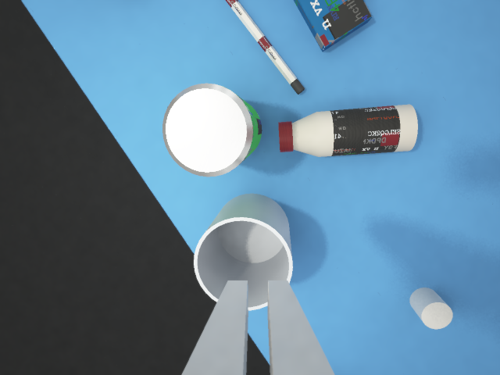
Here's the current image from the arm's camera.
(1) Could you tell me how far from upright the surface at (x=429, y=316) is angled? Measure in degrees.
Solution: 90
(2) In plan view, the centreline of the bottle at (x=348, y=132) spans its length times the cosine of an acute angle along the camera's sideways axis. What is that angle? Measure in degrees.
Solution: 4
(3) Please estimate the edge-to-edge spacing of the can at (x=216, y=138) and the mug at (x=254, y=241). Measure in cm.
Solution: 3.9
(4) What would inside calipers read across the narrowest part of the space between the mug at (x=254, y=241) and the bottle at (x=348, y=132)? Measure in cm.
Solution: 5.2
